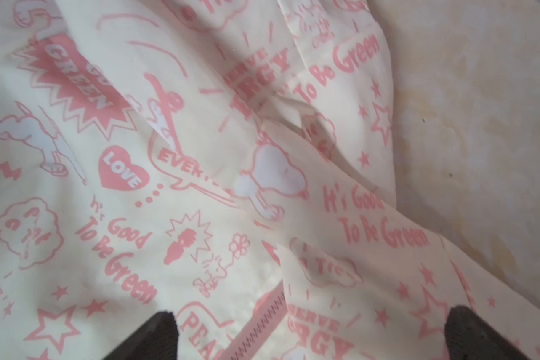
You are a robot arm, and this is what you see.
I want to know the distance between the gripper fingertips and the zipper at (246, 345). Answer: 11.1 centimeters.
